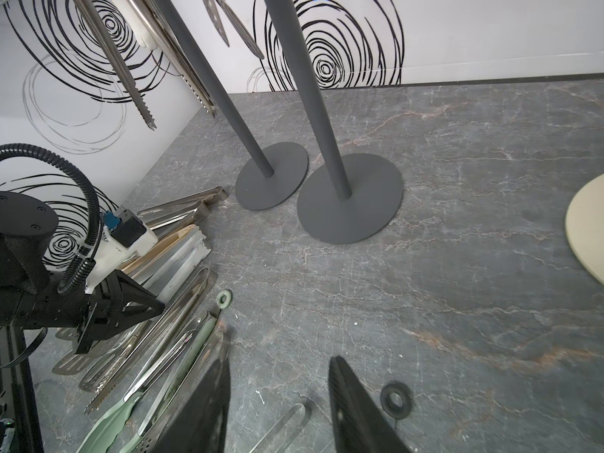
On the wrist cam picture, the dark pole at x=284, y=29 is away from where the fingers aim, vertically, by 13 cm up.
